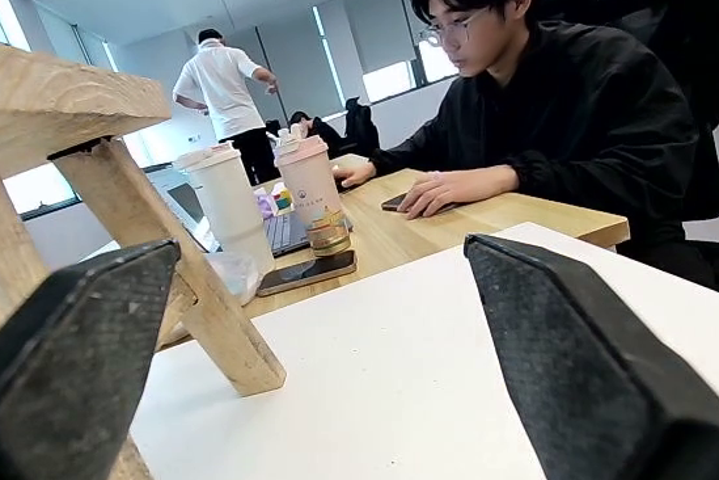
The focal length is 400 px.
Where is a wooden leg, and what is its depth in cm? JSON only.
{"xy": [114, 188], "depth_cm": 22.6}
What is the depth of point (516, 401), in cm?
8.2
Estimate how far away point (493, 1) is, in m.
0.670
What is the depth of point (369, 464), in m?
0.218
